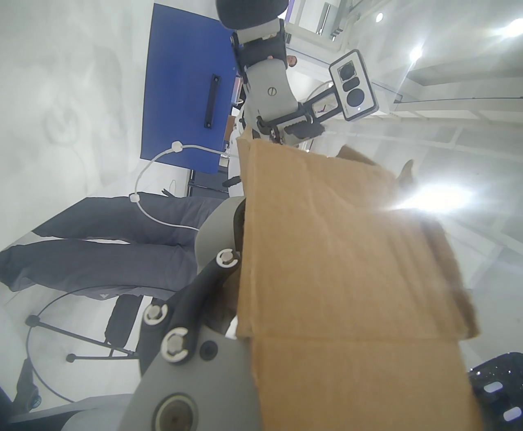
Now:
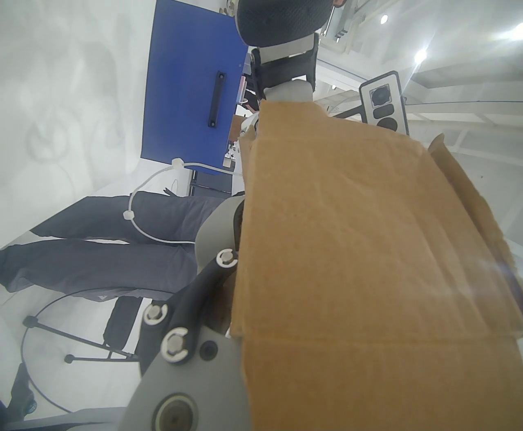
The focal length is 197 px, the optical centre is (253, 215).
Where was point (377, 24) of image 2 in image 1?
[372, 23]
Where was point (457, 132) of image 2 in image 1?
[453, 129]
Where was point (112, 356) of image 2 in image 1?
[113, 354]
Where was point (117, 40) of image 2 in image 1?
[117, 48]
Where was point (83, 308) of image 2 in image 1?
[85, 307]
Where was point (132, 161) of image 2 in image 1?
[132, 161]
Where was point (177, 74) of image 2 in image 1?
[174, 77]
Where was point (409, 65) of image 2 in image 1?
[404, 63]
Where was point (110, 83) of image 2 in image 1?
[112, 88]
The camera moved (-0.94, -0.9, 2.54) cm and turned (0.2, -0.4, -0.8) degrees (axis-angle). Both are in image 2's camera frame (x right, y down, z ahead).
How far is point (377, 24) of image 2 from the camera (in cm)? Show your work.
Same point in image 1: (372, 23)
Lens distortion: too large to triangulate
Depth ≈ 451.4 cm
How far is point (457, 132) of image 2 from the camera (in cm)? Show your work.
Same point in image 1: (453, 129)
Lens distortion: too large to triangulate
Depth ≈ 420.5 cm
